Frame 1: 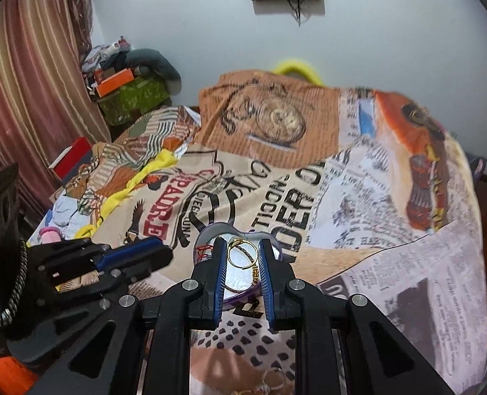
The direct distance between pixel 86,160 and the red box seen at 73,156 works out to 14.4 centimetres.
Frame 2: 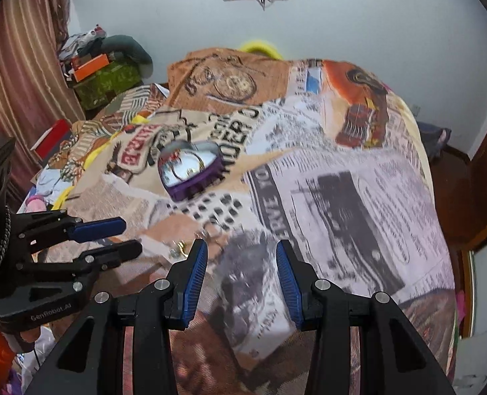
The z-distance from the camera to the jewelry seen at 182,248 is 18.8 centimetres.
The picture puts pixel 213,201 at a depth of 22.1 centimetres.
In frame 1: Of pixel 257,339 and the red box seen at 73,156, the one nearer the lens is pixel 257,339.
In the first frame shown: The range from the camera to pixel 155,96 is 135.5 centimetres.
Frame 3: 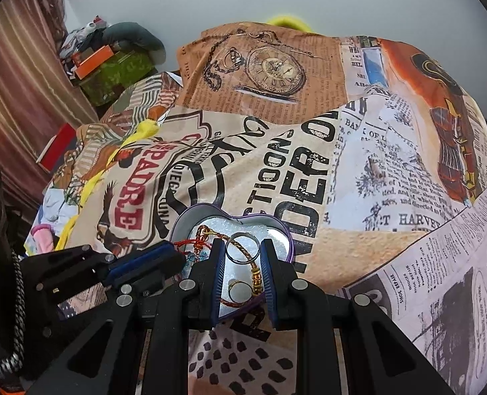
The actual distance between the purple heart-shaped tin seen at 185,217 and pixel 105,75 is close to 137.4 centimetres.
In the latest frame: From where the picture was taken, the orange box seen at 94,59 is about 79.8 centimetres away.
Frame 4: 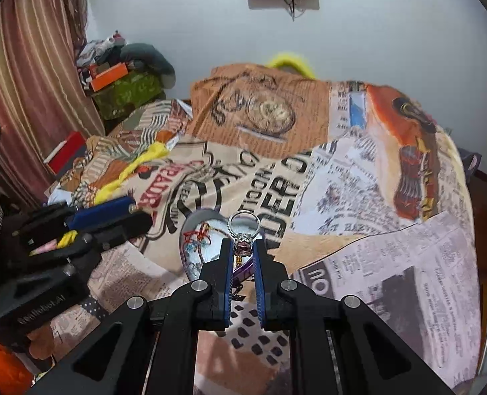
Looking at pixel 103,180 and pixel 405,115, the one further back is pixel 103,180.
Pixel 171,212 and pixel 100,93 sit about 145.9 centimetres from each other.
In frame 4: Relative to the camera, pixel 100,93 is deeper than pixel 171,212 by 80.2 centimetres.
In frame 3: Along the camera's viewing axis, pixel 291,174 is 19.5 centimetres out.
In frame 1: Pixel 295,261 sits 22.8 centimetres from the camera.
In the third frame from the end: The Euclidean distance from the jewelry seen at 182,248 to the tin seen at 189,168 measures 13.2 centimetres.
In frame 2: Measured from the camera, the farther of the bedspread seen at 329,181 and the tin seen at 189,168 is the tin.
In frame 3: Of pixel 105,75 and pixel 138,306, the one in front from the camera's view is pixel 138,306.
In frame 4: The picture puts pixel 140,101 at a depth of 126.2 centimetres.
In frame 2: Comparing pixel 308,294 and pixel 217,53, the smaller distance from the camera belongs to pixel 308,294.
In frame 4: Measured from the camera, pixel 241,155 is 44.0 centimetres away.
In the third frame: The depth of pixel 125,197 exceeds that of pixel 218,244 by 9.7 centimetres.
